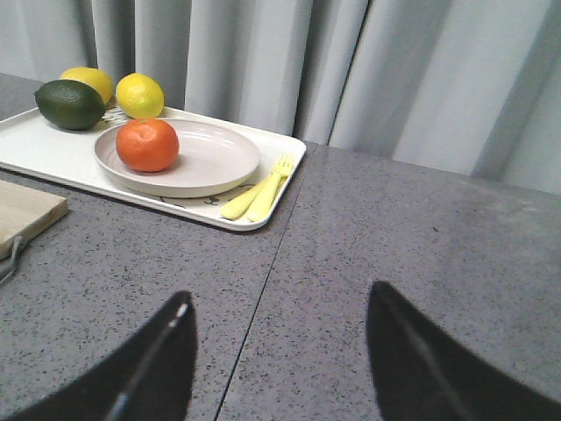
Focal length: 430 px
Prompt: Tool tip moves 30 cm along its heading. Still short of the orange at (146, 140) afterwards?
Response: Yes

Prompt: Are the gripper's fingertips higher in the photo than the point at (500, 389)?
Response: Yes

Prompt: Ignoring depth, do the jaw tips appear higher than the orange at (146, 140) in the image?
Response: No

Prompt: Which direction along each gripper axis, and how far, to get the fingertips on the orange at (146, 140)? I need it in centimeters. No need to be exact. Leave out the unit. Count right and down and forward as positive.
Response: (-15, 4, 39)

